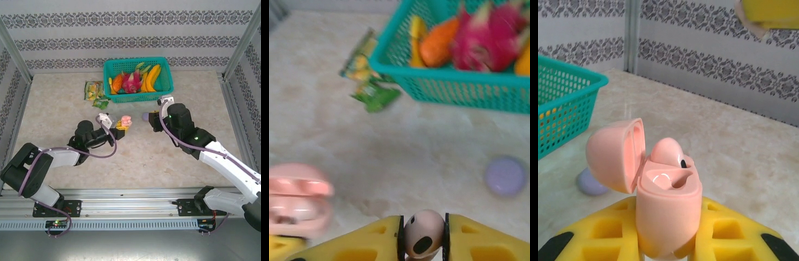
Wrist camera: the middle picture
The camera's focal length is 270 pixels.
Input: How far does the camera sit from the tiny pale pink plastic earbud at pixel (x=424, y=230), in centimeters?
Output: 8.4 centimeters
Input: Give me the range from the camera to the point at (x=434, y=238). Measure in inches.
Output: 3.3 inches
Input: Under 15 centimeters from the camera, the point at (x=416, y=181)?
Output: no
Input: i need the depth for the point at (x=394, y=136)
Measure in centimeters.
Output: 42.9 centimeters
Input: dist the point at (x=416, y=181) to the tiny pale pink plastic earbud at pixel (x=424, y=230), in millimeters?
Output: 293 millimeters
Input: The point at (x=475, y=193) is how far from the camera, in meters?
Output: 0.338 meters
